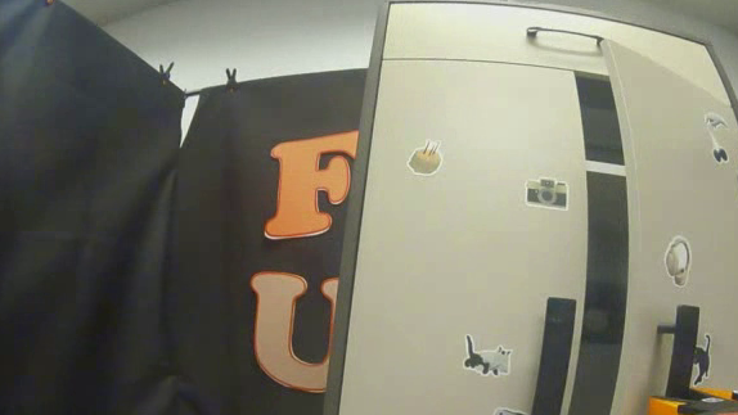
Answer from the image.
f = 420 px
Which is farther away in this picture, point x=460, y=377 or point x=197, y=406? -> point x=197, y=406
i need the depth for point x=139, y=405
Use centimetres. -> 85.8
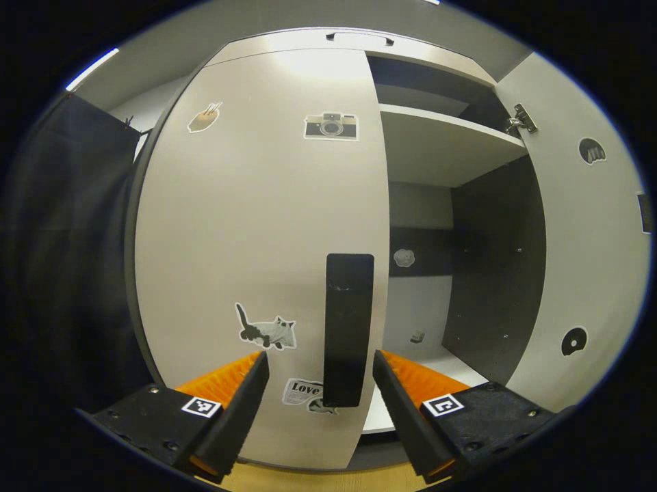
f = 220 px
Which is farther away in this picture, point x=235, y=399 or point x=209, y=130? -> point x=209, y=130
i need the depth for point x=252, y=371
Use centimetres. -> 11.6
